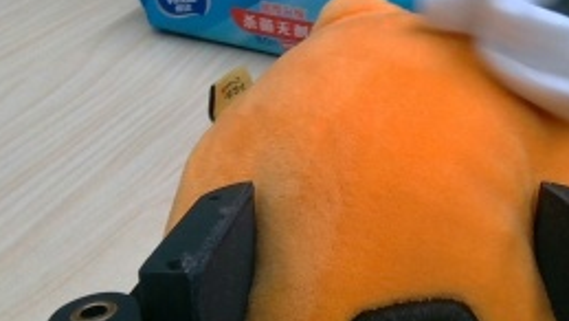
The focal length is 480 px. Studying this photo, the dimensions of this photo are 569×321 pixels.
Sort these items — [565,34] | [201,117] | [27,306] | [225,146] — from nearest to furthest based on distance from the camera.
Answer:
[565,34] < [225,146] < [27,306] < [201,117]

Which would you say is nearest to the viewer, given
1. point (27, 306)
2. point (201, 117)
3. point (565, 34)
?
point (565, 34)

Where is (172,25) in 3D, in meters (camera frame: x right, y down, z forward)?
(-0.064, -0.079, 0.295)

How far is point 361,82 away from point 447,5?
2.2cm

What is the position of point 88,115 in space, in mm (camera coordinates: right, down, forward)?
(-95, -22, 254)

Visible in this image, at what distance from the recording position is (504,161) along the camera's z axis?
84 mm

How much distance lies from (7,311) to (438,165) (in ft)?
0.53

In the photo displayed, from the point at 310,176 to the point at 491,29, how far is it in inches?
1.68

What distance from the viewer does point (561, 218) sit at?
7.8 centimetres

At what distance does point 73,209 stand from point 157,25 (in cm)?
13.6

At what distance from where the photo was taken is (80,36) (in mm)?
312

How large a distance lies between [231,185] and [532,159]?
0.06 m

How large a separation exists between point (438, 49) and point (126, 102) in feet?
0.66

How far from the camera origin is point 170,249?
7.2 cm

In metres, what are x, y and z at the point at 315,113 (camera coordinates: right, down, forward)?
(0.006, -0.009, 0.091)

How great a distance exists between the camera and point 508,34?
0.08m

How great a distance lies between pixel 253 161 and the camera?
9.7 centimetres

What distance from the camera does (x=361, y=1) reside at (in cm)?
12.4

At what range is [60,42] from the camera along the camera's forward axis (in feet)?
1.01

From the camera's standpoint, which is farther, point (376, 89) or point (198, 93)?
point (198, 93)

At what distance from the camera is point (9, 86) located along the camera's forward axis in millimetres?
276

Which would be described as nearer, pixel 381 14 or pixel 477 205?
pixel 477 205

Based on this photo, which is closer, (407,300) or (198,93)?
(407,300)
